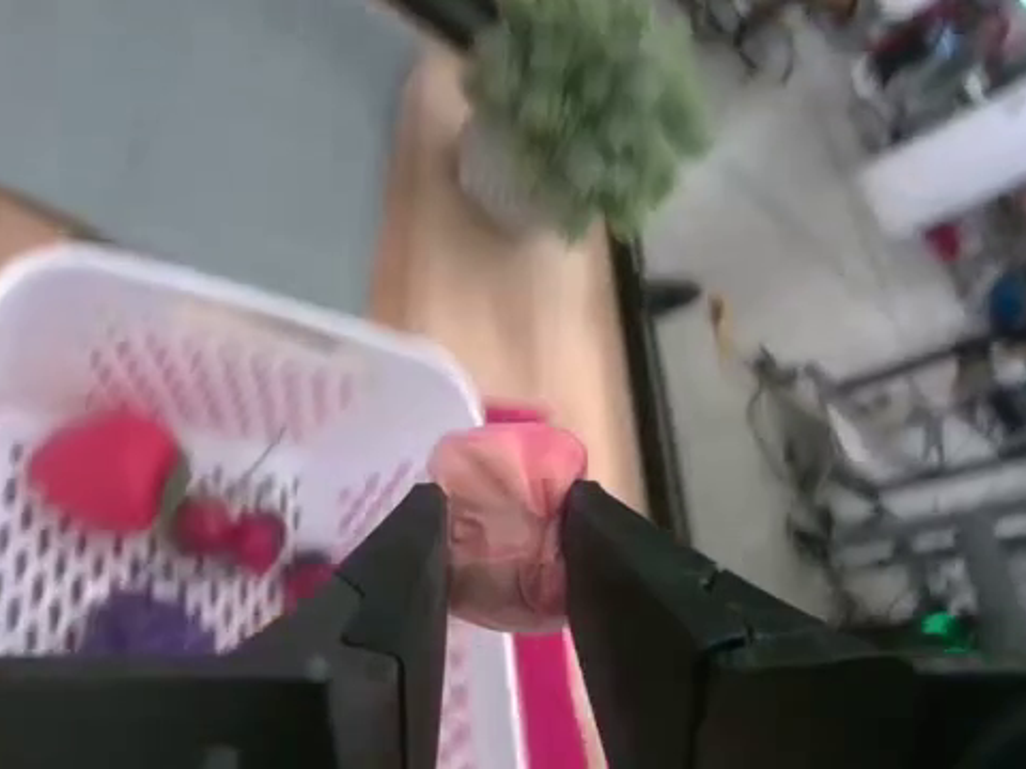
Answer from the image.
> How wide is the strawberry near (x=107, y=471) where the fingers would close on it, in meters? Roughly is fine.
0.04 meters
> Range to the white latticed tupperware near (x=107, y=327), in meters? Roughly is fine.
0.19 meters
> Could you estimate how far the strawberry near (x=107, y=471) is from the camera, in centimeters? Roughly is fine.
20 centimeters
